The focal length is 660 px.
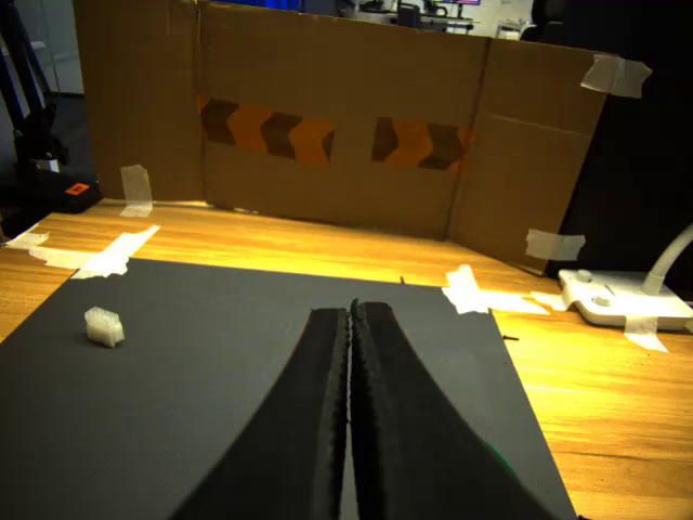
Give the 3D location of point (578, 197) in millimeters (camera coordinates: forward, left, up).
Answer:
(523, -183, 49)

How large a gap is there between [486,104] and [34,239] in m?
0.382

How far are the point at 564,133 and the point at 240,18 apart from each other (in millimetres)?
270

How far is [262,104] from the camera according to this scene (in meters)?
0.566

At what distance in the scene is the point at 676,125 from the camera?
0.484 meters

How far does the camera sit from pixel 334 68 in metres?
0.541

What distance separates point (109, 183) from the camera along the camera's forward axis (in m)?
0.612

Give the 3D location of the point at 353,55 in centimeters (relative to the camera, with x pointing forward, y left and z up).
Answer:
(53.3, -0.5, 16.5)

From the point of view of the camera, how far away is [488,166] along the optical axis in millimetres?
555

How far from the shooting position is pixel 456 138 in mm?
558

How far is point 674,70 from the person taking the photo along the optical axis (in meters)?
0.465

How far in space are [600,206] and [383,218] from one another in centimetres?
18.8

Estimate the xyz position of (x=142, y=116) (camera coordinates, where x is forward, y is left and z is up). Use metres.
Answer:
(0.578, 0.179, 0.125)

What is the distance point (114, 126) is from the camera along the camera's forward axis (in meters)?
0.582

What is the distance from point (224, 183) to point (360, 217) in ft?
0.427

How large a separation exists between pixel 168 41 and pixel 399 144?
20.9cm

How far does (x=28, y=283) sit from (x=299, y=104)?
25.5cm

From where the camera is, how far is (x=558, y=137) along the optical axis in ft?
1.667
